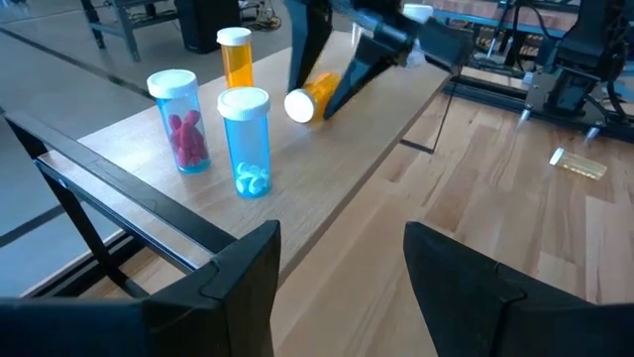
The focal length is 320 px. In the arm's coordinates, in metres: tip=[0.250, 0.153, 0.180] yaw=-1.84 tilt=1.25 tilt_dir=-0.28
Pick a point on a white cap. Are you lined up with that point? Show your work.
White cap: at (172, 83)
Spot straight below the gripper: below the picture
Offset right in the picture ~ -0.096 m
Offset up in the picture ~ 0.106 m
Picture right, in the arm's axes = (cos(yaw), sin(yaw)) = (cos(-1.84), sin(-1.84)) = (-0.266, -0.964)
Picture up, in the arm's axes = (-sin(yaw), cos(yaw)) = (0.964, -0.266)
Move = offset right * picture right + offset up * picture up = -0.096 * (-0.266, -0.964) + 0.106 * (0.964, -0.266) = (0.128, 0.064) m
Goal = tip + move = (0.250, 0.153) + (0.128, 0.064) = (0.378, 0.217) m
Distance to move = sqrt(0.128**2 + 0.064**2) = 0.143 m
Lined up (within 0.02 m)? 0.143 >= 0.02, so no
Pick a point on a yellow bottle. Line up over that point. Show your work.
Yellow bottle: at (307, 99)
Spot straight below the gripper: below the picture
Offset right in the picture ~ -0.020 m
Offset up in the picture ~ 0.165 m
Picture right, in the arm's axes = (cos(yaw), sin(yaw)) = (cos(-1.84), sin(-1.84)) = (-0.266, -0.964)
Picture up, in the arm's axes = (-sin(yaw), cos(yaw)) = (0.964, -0.266)
Move = offset right * picture right + offset up * picture up = -0.020 * (-0.266, -0.964) + 0.165 * (0.964, -0.266) = (0.164, -0.025) m
Goal = tip + move = (0.250, 0.153) + (0.164, -0.025) = (0.414, 0.128) m
Distance to move = sqrt(0.164**2 + (-0.025)**2) = 0.166 m
Already lined up (within 0.02 m)? 0.166 >= 0.02, so no
